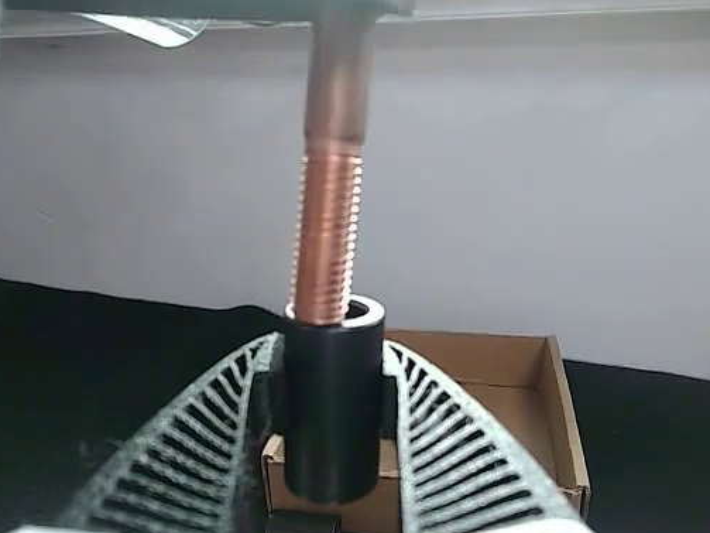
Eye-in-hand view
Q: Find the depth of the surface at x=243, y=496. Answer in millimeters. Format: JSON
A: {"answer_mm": 95}
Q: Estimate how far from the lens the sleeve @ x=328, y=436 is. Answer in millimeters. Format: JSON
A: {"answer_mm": 125}
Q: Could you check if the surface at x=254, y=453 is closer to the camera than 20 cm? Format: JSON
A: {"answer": true}
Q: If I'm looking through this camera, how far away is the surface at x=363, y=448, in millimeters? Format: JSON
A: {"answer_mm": 129}
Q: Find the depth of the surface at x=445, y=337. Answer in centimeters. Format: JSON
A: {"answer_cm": 44.7}
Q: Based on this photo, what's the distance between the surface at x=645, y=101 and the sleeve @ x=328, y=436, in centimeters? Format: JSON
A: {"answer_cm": 36.3}
